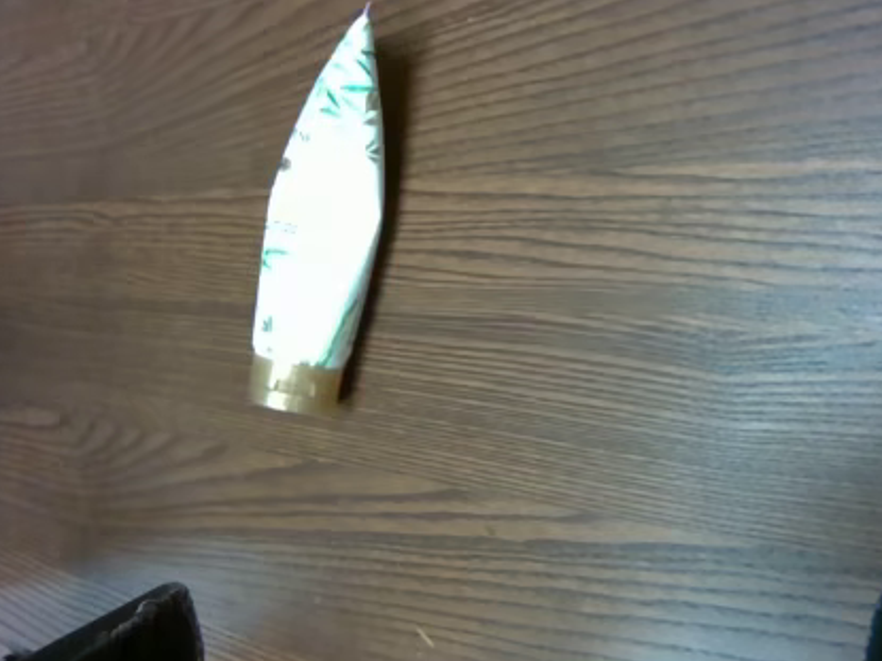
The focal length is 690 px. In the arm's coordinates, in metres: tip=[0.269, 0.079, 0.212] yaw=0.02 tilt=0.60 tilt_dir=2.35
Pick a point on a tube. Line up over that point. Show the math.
Tube: at (326, 207)
Going straight down, the gripper lands at: (756, 450)
Error right in the picture ≈ -0.210 m
Error up in the picture ≈ 0.118 m
Picture right, in the arm's axes = (cos(yaw), sin(yaw)) = (cos(0.02), sin(0.02)) = (1.000, 0.020)
Picture up, in the arm's axes = (-sin(yaw), cos(yaw)) = (-0.020, 1.000)
Move = error right * picture right + error up * picture up = -0.210 * (1.000, 0.020) + 0.118 * (-0.020, 1.000) = (-0.212, 0.114) m
Goal = tip + move = (0.269, 0.079) + (-0.212, 0.114) = (0.057, 0.193) m
Length of the move = sqrt((-0.212)^2 + 0.114^2) = 0.241 m
Lined up before the move (within 0.02 m)? 0.241 >= 0.02, so no
